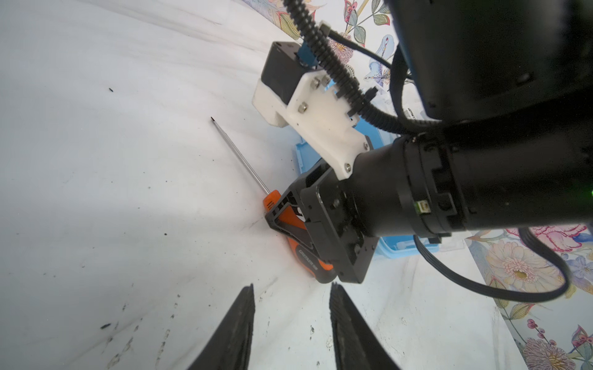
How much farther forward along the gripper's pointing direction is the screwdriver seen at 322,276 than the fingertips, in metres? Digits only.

0.082

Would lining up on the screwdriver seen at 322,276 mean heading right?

Yes

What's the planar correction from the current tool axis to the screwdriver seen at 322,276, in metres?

right: 0.030, down: 0.085

